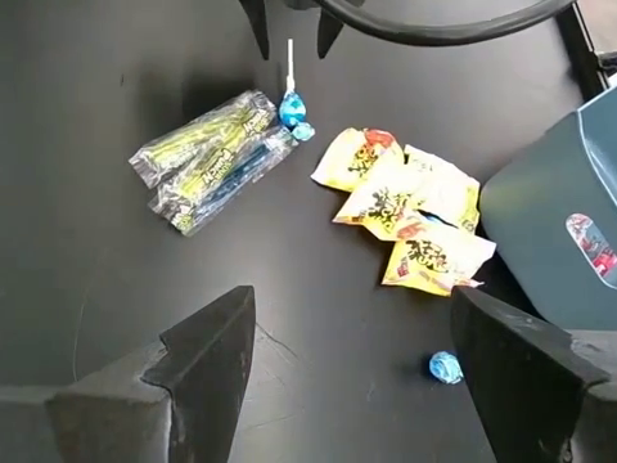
Tell me the distance between the camera and the spot at pixel (176, 291). Don't use digits.
Answer:
Twenty-five centimetres
What distance separates the spot at pixel (459, 166) from the camera? Don't use digits.
Answer:
Thirty-nine centimetres
Is the spot at pixel (338, 205) nearer to the point the photo was taken from than the spot at pixel (125, 391)?
Answer:
No
Can you tell how far the spot at pixel (125, 188) is from the camera? Don't use digits.
Answer:
Twenty-six centimetres
Depth of the spot at pixel (301, 347) from the viewer? Don't use digits.
Answer:
Twenty-seven centimetres
